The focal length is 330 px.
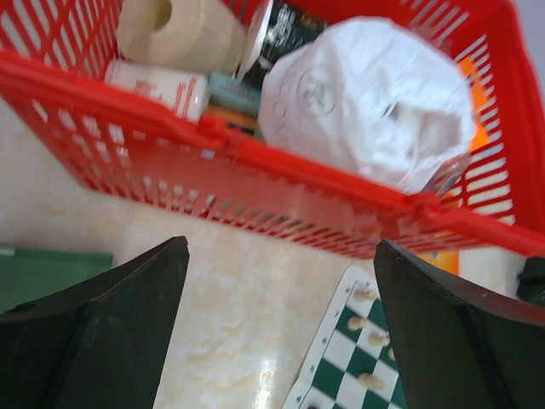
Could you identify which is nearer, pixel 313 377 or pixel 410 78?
pixel 410 78

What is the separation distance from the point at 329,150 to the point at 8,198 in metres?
0.336

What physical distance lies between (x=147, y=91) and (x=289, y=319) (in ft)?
1.015

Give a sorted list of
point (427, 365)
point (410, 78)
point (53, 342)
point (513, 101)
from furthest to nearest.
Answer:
point (513, 101)
point (410, 78)
point (427, 365)
point (53, 342)

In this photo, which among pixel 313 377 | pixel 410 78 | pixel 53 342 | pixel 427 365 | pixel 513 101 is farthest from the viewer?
pixel 313 377

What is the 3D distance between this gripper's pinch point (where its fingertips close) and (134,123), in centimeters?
10.4

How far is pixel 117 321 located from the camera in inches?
3.48

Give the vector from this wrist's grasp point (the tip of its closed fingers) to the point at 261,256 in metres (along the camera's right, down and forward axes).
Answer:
(-0.021, 0.046, 0.275)

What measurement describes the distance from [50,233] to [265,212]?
0.228 meters

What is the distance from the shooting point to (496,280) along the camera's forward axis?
0.565 meters

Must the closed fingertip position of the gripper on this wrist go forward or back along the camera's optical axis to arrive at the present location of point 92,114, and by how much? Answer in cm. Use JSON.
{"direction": "forward", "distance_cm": 2.6}

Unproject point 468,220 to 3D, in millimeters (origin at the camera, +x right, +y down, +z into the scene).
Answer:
(133, 11, 229)

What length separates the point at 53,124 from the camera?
8.73 inches

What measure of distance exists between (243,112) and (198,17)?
4.27 inches

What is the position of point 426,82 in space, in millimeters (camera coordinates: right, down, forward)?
(115, -95, 255)

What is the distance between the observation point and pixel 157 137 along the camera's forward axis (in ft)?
0.624

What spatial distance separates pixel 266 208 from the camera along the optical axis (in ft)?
1.042

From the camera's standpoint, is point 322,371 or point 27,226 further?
point 322,371

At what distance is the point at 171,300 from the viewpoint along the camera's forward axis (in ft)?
0.428

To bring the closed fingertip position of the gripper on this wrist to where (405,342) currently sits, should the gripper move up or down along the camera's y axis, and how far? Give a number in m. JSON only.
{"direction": "down", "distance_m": 0.027}

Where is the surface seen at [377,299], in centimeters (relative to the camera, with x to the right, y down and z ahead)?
(14.1, 13.2, 46.5)

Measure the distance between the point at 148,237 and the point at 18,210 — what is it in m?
0.132

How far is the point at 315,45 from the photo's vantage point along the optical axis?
252mm

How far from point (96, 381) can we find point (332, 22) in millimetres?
446

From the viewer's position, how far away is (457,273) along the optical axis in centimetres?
50.7

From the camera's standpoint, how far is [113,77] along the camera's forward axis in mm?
353

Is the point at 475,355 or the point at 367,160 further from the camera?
the point at 367,160
